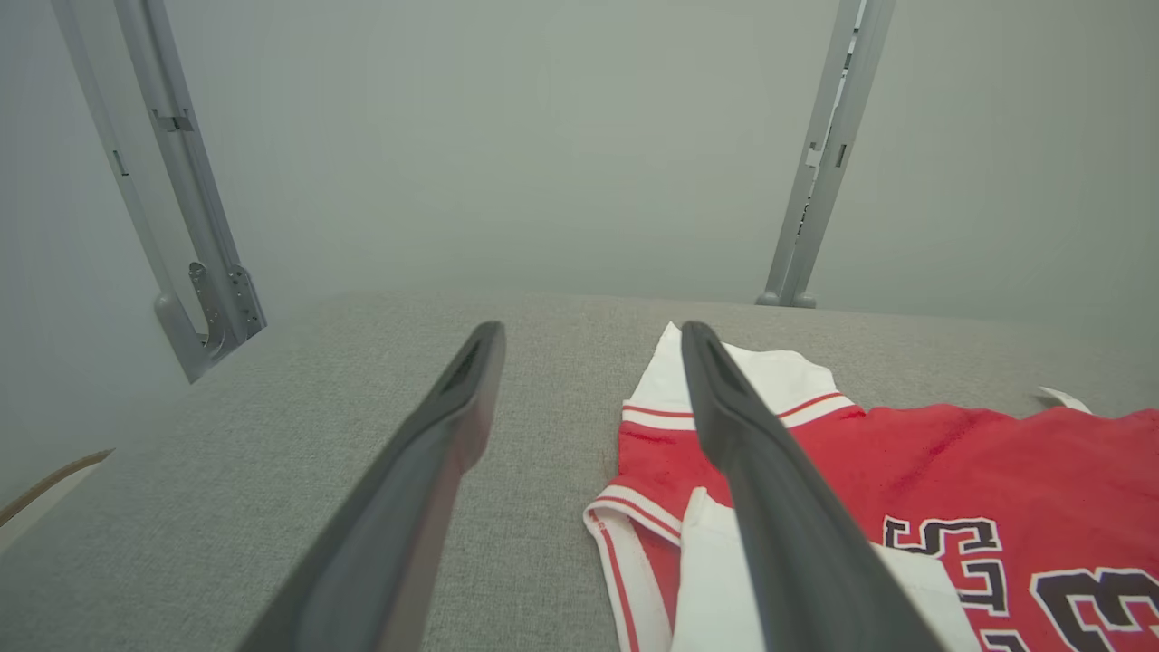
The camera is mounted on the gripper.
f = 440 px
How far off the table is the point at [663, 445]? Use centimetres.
0.0 cm
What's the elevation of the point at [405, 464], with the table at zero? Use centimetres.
15.2 cm
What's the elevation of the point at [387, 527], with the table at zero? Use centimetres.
15.1 cm
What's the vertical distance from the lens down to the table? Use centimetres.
20.7 cm
